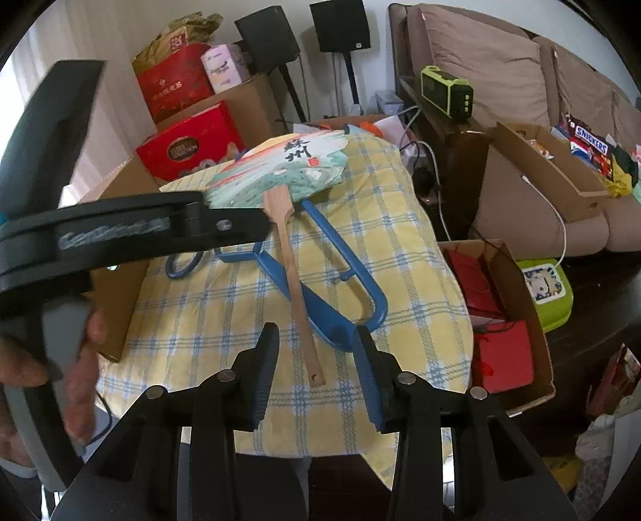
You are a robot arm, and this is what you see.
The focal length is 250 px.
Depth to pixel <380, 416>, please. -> Pixel <380, 416> has a depth from the camera of 2.4 in.
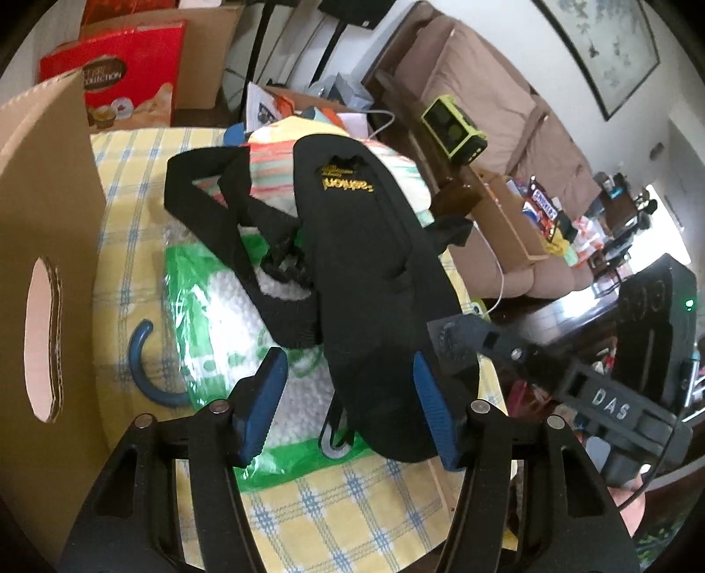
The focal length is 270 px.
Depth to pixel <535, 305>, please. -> Pixel <535, 305> has a depth from the camera of 61.7 in.
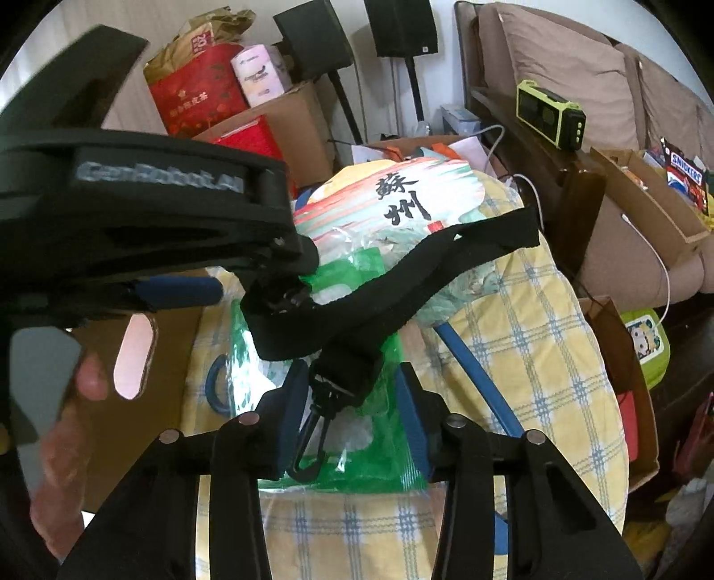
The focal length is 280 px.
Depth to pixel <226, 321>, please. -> Pixel <226, 321> has a depth from the camera of 8.9 in.
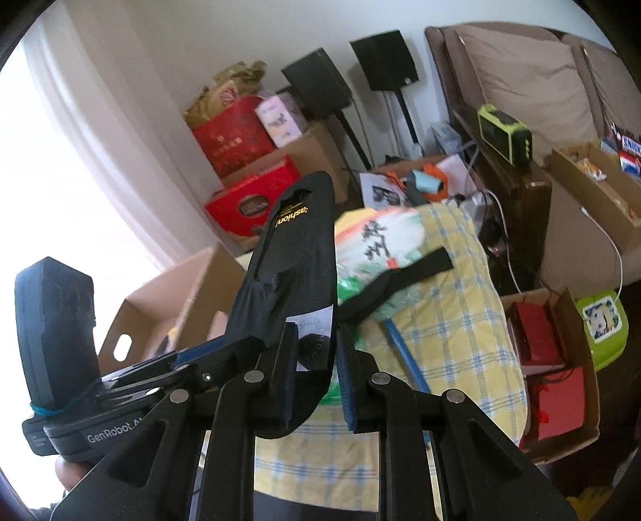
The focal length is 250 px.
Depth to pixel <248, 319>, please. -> Pixel <248, 319> has a depth from the camera of 6.1 in.
